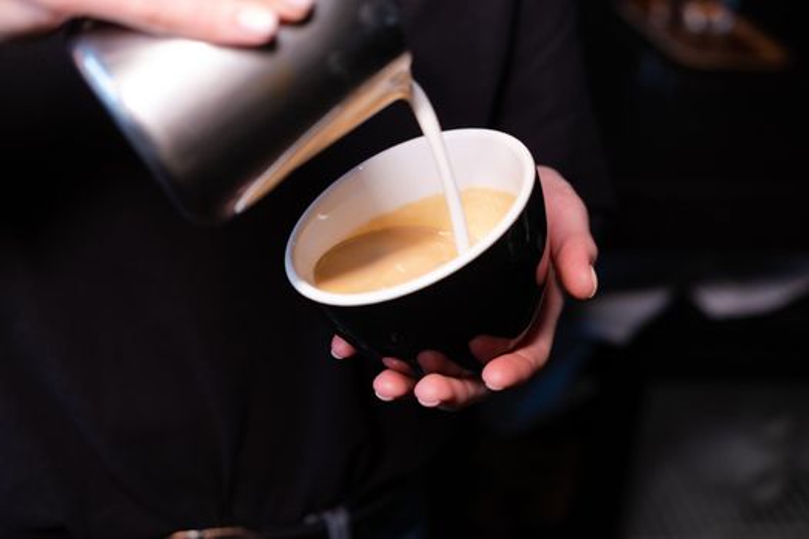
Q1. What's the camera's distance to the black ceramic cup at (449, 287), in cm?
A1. 42.9 centimetres.

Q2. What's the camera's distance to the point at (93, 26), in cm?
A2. 38.3 centimetres.

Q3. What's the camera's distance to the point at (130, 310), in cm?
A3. 53.4 centimetres.

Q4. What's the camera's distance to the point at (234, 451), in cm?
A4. 56.4 centimetres.

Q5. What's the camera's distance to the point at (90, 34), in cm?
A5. 38.1 centimetres.

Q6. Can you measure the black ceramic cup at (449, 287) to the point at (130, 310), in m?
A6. 0.171 metres.

